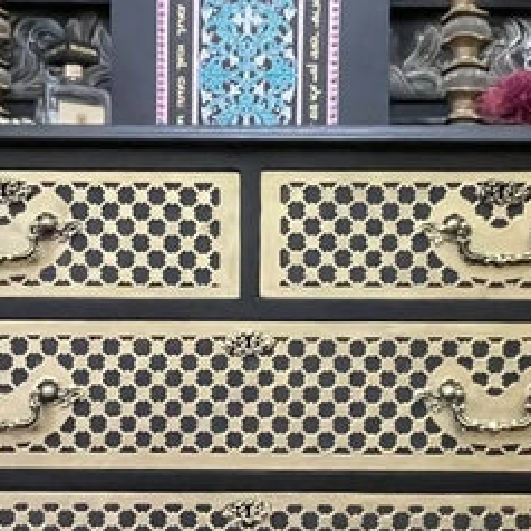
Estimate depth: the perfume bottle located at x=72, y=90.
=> 122.2 centimeters
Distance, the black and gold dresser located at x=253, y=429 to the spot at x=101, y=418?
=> 14.8 centimeters
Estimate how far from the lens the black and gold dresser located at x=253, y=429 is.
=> 105.0 centimeters
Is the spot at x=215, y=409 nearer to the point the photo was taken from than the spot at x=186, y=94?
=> yes
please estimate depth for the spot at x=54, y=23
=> 145.9 centimeters
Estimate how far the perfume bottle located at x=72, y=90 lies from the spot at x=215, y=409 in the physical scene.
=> 42.0 centimeters
